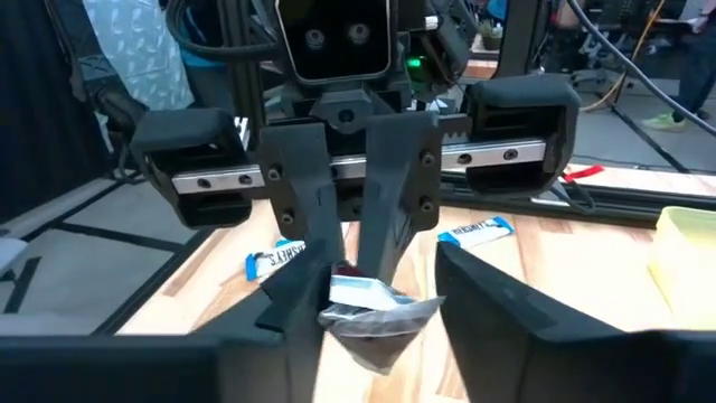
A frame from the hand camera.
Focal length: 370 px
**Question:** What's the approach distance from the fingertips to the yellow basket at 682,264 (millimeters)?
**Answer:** 194 millimetres

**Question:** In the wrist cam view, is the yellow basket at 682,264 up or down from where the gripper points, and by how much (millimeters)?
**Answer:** down by 117 millimetres

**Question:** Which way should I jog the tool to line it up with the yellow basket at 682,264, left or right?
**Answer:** right

